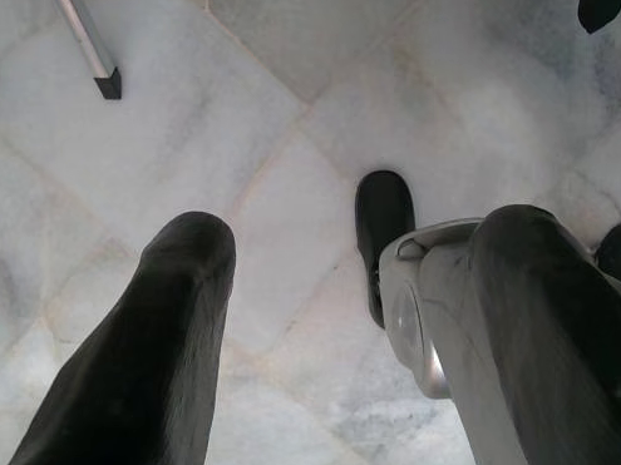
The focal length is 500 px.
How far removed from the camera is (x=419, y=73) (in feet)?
1.920

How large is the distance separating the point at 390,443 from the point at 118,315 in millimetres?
652

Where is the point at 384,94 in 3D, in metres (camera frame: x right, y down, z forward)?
(0.088, -0.163, 0.590)

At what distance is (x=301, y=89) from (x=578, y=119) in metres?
0.330

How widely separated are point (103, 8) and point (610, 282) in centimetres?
64.4

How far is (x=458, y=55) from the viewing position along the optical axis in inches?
22.87

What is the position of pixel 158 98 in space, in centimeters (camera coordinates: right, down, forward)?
(-18.2, -16.1, 60.0)

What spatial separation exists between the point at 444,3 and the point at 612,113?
9.34 inches

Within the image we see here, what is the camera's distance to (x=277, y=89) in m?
0.593

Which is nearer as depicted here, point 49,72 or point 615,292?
point 615,292

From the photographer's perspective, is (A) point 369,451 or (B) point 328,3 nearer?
(B) point 328,3

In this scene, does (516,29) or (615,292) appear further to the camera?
(516,29)

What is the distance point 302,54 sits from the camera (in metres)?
0.586

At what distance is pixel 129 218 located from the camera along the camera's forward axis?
2.053 ft

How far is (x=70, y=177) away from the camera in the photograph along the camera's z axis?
62.2 centimetres

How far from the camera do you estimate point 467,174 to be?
23.68 inches

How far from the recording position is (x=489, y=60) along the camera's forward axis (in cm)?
58.0

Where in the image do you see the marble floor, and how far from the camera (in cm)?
[287,67], 58.8 cm
